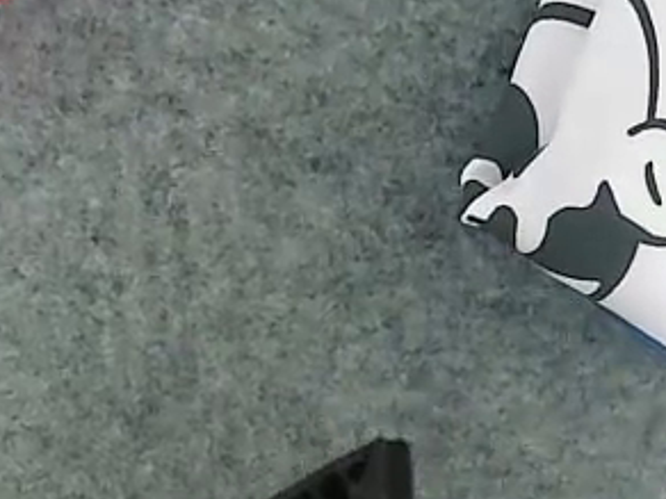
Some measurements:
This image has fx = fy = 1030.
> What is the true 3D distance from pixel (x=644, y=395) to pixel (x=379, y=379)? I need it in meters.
0.073 metres
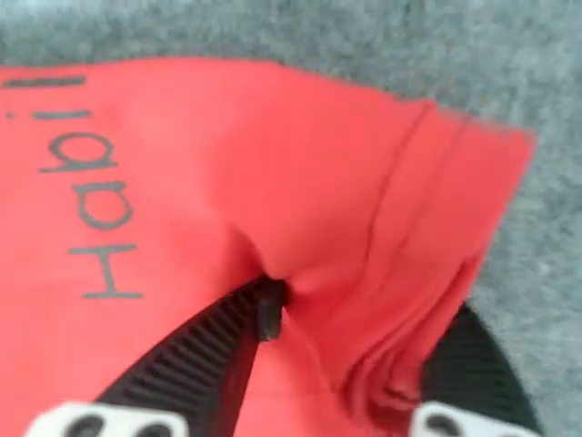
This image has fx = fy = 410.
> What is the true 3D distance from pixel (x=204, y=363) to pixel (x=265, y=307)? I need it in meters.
0.028 metres
